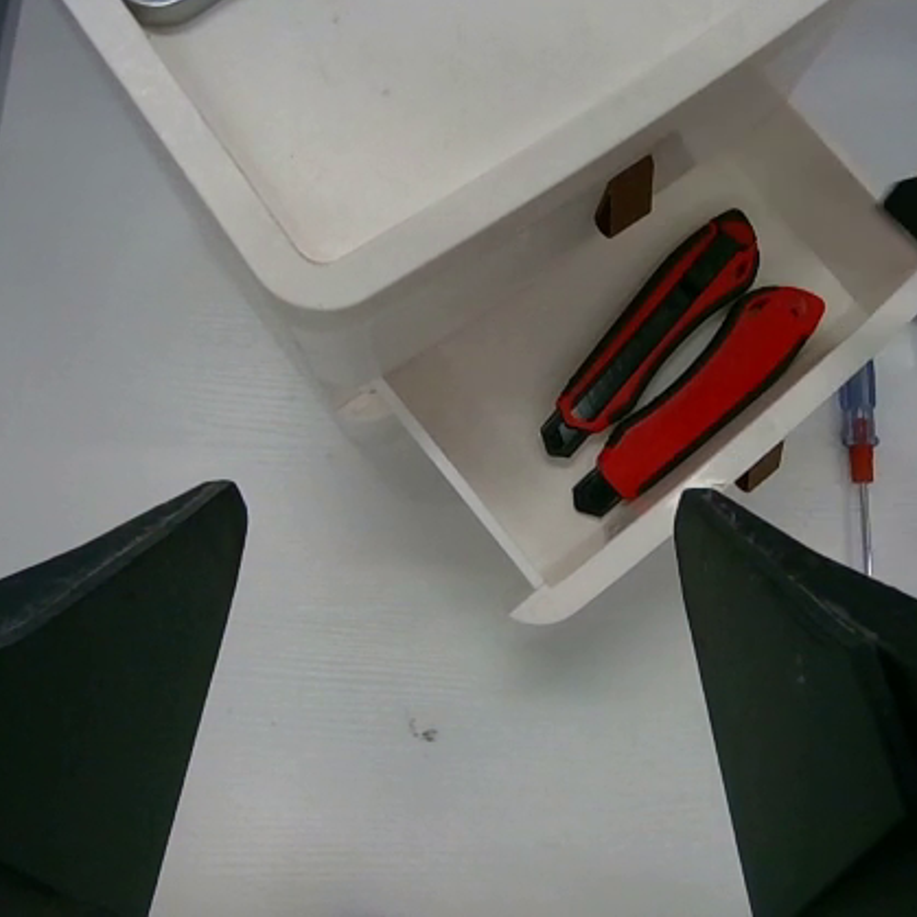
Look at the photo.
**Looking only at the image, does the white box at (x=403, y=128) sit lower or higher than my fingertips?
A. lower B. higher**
B

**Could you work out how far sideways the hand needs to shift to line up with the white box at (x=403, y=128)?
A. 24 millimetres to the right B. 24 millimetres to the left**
B

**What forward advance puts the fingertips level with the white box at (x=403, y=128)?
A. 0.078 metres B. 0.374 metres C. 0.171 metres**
C

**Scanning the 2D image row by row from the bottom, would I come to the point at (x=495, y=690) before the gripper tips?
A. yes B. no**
A

